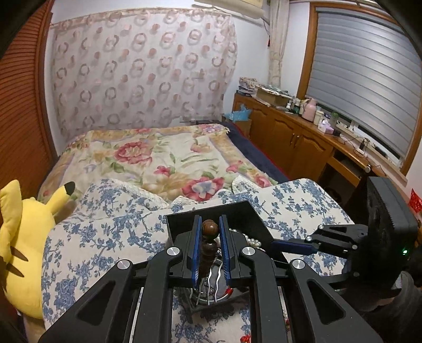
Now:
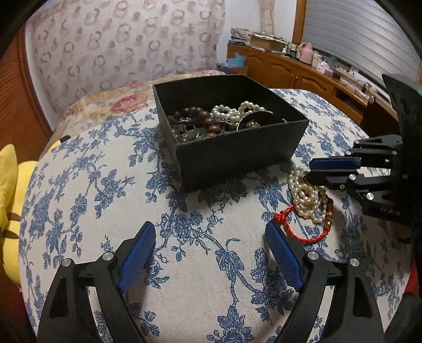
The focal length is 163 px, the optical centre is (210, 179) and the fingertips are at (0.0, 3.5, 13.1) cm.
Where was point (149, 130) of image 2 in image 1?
[160, 245]
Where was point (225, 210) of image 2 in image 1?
[217, 324]
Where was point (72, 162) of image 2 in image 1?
[90, 256]
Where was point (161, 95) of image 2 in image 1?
[171, 222]
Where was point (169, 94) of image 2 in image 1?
[178, 220]
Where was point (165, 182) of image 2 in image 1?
[177, 301]
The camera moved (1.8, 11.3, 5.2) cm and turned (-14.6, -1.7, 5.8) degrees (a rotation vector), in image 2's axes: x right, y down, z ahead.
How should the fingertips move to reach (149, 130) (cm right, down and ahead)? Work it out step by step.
In image 1: (160, 245)
Lens distortion: too large to triangulate
Depth ≈ 19.8 cm
Right of the camera ≈ -8.2 cm
Down from the camera ≈ -6.6 cm
From the fingertips = (right, down, depth) - fingertips = (-8.2, -6.6, 19.8) - (0.0, 3.5, 13.1) = (-8.2, -10.1, 6.7) cm
Would the fingertips close on that exact spot? no
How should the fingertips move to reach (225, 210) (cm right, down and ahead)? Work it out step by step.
In image 1: (217, 324)
Lens distortion: too large to triangulate
Depth ≈ 13.4 cm
Right of the camera = (x - centre x) · depth / focal length = (225 - 210) · 13.4 / 163 = 1.2 cm
Down from the camera = (y - centre y) · depth / focal length = (210 - 179) · 13.4 / 163 = 2.5 cm
From the fingertips = (right, down, depth) - fingertips = (1.2, 2.5, 13.4) - (0.0, 3.5, 13.1) = (1.2, -1.0, 0.3) cm
Would the fingertips close on that exact spot? maybe
